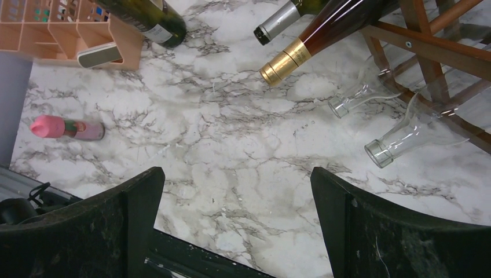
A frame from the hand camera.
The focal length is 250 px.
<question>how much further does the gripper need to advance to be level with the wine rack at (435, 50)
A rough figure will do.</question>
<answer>12 centimeters</answer>
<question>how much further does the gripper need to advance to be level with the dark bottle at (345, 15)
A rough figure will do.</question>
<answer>20 centimeters</answer>
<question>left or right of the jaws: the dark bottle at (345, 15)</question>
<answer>right</answer>
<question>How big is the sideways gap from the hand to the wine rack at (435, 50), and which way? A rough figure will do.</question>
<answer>right 17 centimeters</answer>
